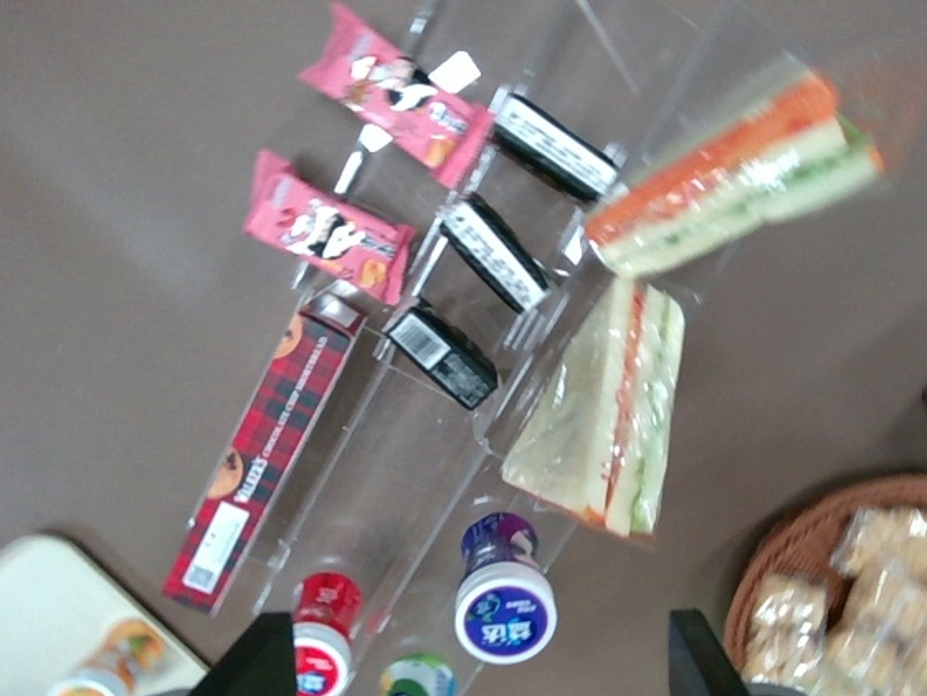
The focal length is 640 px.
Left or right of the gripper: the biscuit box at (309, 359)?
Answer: left
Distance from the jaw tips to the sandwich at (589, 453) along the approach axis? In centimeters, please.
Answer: 15.4 centimeters
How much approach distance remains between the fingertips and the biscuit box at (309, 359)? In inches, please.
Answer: 10.4 inches
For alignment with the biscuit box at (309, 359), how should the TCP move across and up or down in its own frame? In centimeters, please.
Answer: left: 13.3 centimeters / up: 4.5 centimeters
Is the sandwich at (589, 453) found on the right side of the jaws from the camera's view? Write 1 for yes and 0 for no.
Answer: 1
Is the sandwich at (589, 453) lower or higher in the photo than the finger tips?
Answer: higher
